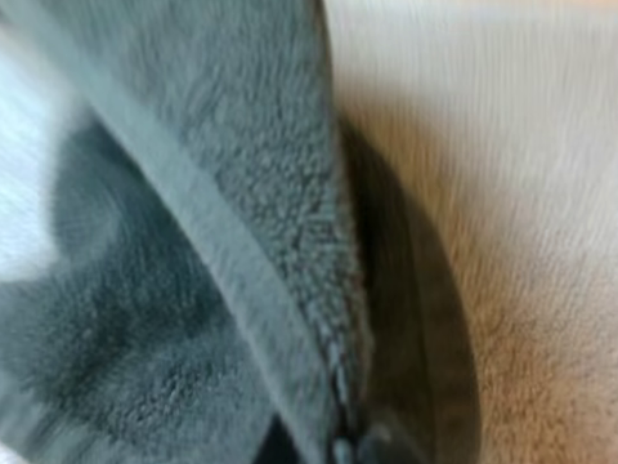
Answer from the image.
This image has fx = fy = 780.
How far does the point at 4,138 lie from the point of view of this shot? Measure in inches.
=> 10.9 inches
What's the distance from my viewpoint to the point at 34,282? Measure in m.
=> 0.254 meters
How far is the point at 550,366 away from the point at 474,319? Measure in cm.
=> 3.0 centimeters
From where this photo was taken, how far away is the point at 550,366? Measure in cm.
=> 26.6 centimeters
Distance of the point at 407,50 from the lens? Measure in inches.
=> 11.7 inches
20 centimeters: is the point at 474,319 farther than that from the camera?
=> yes
